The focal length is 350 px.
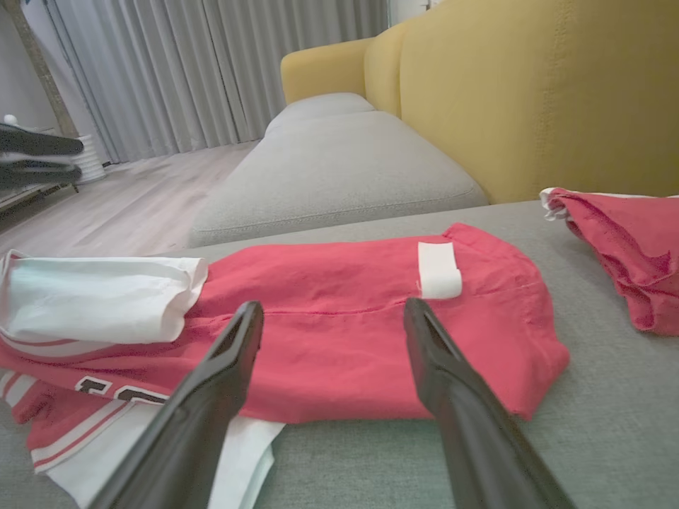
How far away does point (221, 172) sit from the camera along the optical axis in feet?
8.23

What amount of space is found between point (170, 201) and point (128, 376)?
81.17 inches

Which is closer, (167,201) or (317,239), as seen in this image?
(317,239)

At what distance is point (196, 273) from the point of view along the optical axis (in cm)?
25.1

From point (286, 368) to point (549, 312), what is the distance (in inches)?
6.16

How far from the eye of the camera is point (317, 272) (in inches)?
9.71

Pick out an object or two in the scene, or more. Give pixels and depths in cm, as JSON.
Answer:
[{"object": "yellow backrest", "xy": [547, 91], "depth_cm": 49.7}]

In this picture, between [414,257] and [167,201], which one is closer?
[414,257]

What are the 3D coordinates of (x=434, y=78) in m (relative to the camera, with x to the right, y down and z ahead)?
(0.253, -0.469, 0.969)

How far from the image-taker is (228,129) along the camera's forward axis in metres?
3.52

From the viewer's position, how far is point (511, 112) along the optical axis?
56.3 centimetres

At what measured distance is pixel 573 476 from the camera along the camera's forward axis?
5.78 inches

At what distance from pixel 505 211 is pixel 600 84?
0.23 metres

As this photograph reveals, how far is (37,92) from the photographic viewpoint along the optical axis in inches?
108.93

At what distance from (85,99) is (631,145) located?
4262 mm

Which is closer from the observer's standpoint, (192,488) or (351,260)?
(192,488)

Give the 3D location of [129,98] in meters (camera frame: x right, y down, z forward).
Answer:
(-2.015, -1.500, 3.363)

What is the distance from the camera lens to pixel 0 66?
2.46 meters
